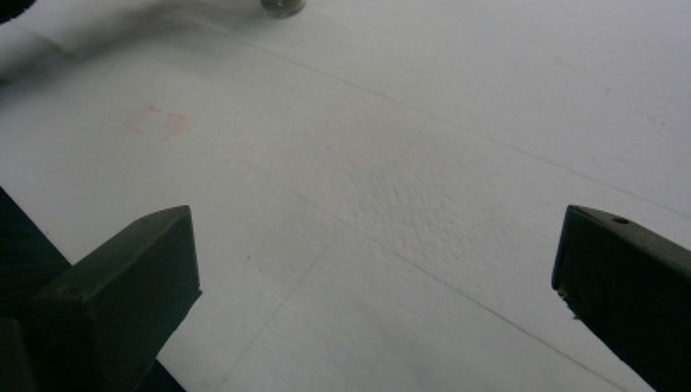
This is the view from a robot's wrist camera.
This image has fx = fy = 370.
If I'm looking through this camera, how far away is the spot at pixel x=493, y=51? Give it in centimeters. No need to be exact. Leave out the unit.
26
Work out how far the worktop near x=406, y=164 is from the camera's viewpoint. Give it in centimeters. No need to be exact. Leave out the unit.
22
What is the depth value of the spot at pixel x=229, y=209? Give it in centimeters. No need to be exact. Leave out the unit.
22
